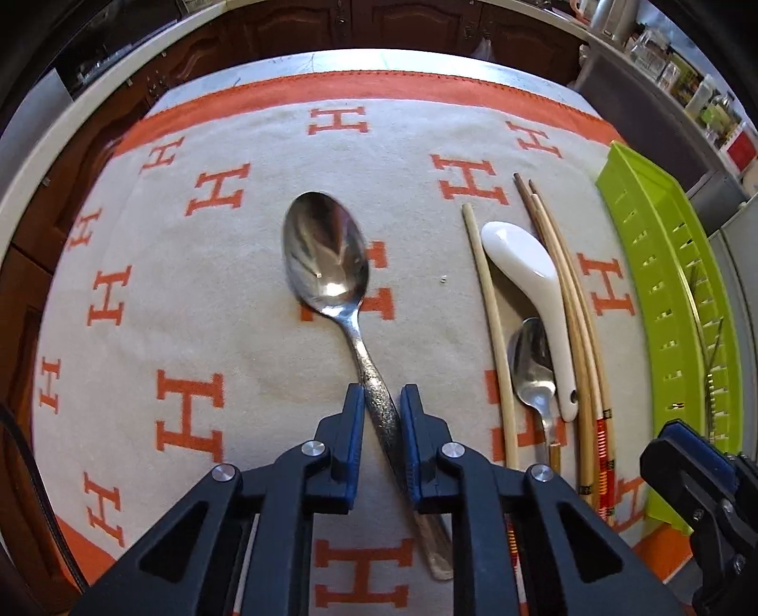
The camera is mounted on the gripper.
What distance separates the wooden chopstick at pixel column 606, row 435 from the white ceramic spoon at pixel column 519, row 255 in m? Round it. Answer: About 0.12 meters
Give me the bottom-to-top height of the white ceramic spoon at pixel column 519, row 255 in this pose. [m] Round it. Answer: About 0.02 meters
